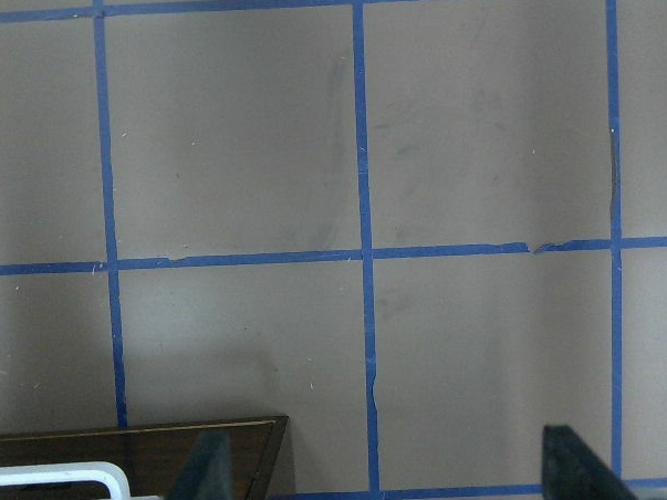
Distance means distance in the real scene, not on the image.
| the spot at [61, 320] to the spot at [82, 107] straight line | 0.20 meters |
| the spot at [82, 107] camera depth | 0.49 meters |
| the spot at [521, 491] camera range | 0.50 meters |
| the spot at [421, 220] observed depth | 0.49 meters |
| depth to the spot at [318, 184] | 0.49 meters |
| the spot at [544, 117] camera range | 0.48 meters |
| the spot at [502, 103] depth value | 0.48 meters |
